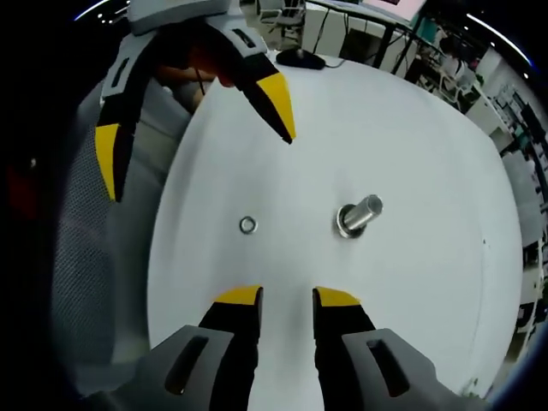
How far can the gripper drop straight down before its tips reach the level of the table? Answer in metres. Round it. The tips are 0.05 m up.
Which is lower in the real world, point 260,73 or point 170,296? It's point 170,296.
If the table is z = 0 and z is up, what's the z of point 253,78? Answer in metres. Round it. Its height is 0.12 m.
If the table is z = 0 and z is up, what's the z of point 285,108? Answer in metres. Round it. It's 0.11 m up.
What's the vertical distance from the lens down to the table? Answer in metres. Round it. It's 0.19 m up.
